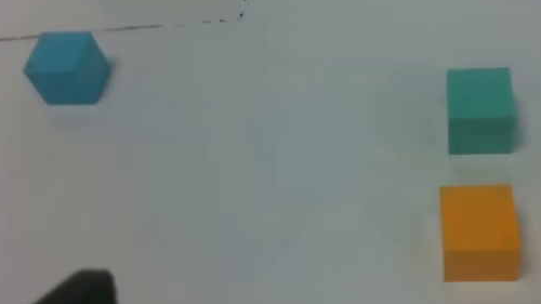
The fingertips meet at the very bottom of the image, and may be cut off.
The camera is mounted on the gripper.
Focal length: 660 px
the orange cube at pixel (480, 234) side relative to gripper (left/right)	right
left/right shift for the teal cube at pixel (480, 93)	right 9.9 cm
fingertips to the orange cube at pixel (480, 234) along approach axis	19.5 cm
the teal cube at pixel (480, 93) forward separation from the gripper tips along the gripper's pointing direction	27.3 cm
